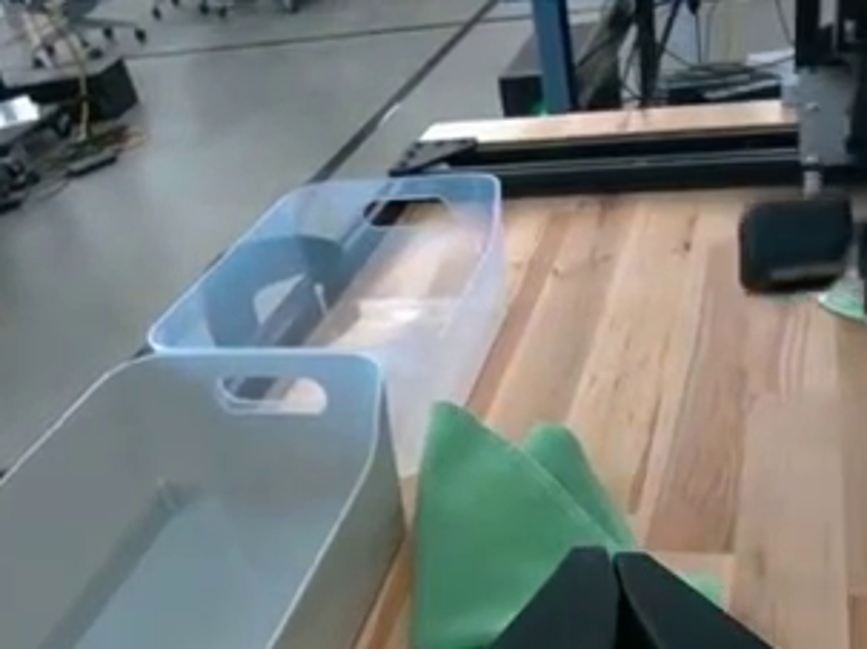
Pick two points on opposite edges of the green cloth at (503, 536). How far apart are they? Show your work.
Real size ≈ 9.3 cm
Endpoints: (415, 533), (632, 541)
Size in pixels = √((632 − 415)² + (541 − 533)²) = 217 px
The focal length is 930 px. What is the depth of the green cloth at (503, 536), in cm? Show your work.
Distance = focal length × real size ÷ size in pixels = 930 × 9.3 ÷ 217 = 39.9 cm
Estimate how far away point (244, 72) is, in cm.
481.3
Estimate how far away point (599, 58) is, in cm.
211.0
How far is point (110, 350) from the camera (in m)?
2.569
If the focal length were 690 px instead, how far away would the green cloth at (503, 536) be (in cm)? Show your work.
Distance = focal length × real size ÷ size in pixels = 690 × 9.3 ÷ 217 = 29.6 cm
